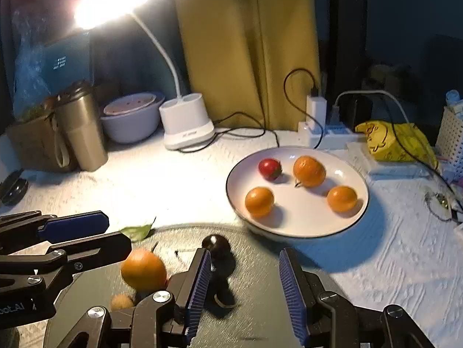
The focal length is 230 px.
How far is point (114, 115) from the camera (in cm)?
36.6
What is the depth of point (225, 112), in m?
0.46
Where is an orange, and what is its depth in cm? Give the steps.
Location: (307, 170)
Edges: (309, 156), (309, 187)
Apparent size = 187 - 156 = 31 px
Physical size ≈ 3.9 cm
Depth = focal length · physical size / apparent size = 230 · 3.9 / 31 = 28.9 cm
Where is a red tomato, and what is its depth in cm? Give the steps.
Location: (271, 168)
Edges: (261, 160), (278, 176)
Apparent size = √((278 - 261)² + (176 - 160)²) = 23 px
Physical size ≈ 3.2 cm
Depth = focal length · physical size / apparent size = 230 · 3.2 / 23 = 32.0 cm
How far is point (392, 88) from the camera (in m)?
0.42
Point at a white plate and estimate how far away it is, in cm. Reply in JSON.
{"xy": [301, 213], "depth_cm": 26.2}
